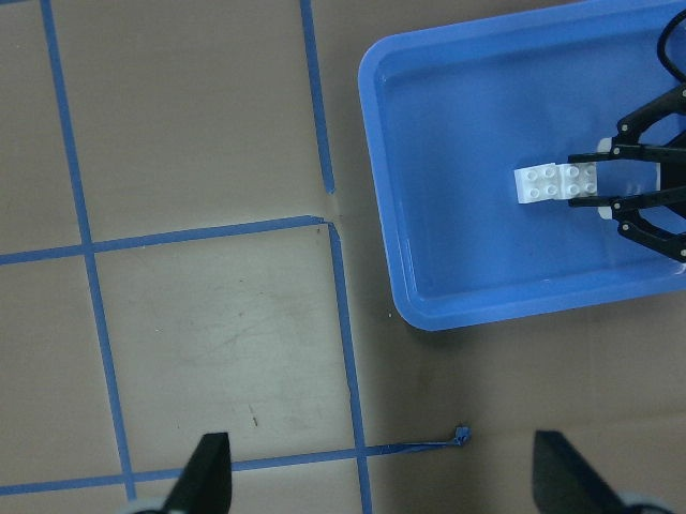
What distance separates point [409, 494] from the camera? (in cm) Point [409, 494] sits about 50.7 cm away.
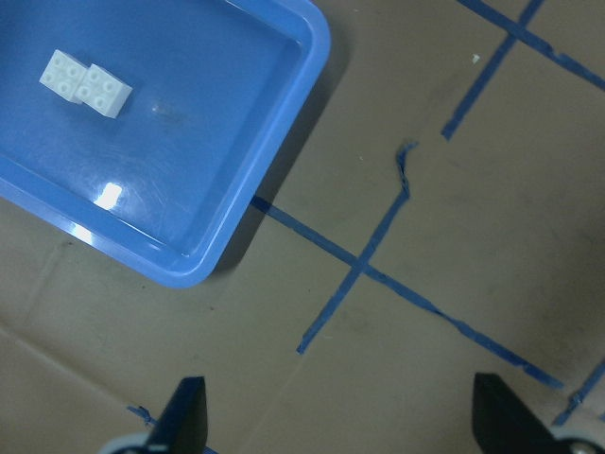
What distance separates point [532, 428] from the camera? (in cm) Point [532, 428] sits about 11.1 cm away.
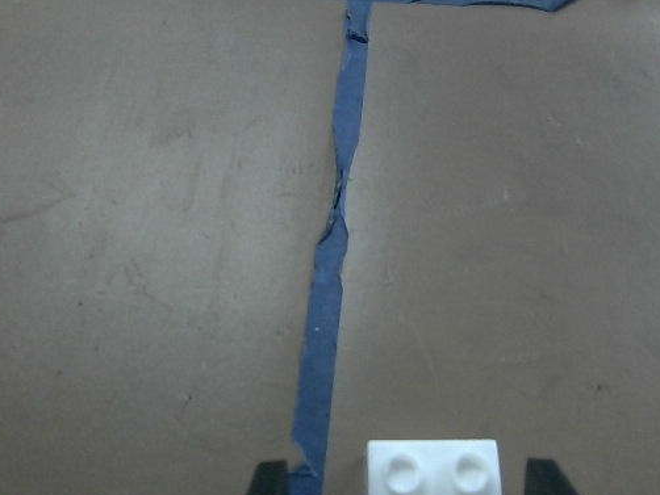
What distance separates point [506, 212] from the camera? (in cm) Point [506, 212] sits about 19.6 cm away.
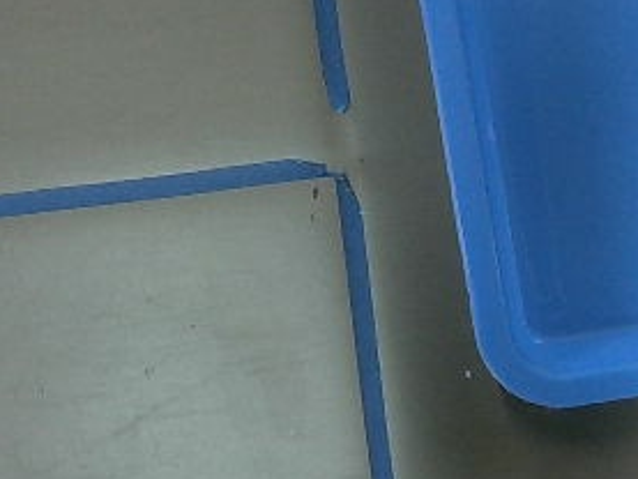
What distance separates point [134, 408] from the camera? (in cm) Point [134, 408] sits about 49.6 cm away.
